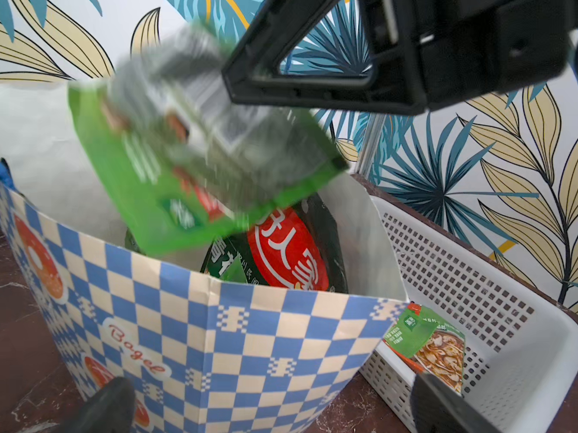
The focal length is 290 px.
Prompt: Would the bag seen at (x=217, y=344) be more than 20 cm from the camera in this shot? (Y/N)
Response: N

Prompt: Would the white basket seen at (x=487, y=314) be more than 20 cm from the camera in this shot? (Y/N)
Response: Y

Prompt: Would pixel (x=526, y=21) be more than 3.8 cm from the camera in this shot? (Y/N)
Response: Y

